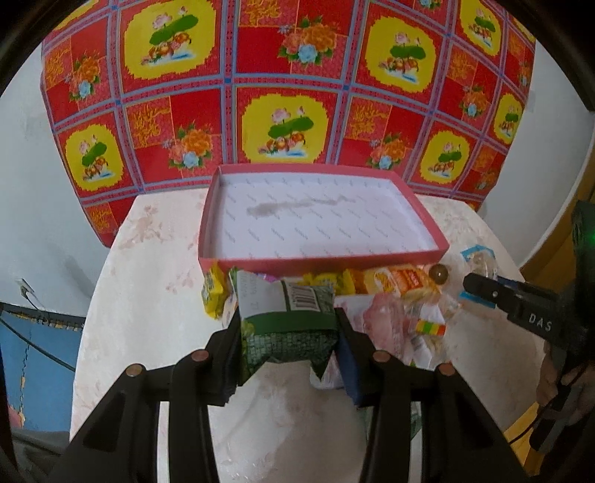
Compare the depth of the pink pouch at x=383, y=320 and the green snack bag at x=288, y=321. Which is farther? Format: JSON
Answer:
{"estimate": "pink pouch"}
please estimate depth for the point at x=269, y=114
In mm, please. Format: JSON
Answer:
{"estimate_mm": 253}
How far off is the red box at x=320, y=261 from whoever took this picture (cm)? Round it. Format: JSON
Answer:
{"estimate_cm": 20}
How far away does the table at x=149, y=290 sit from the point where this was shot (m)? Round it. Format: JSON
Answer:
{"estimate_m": 0.19}
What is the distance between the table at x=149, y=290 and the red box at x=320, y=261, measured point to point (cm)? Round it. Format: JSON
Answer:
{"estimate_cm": 17}
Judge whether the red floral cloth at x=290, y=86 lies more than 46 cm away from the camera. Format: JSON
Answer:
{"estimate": false}
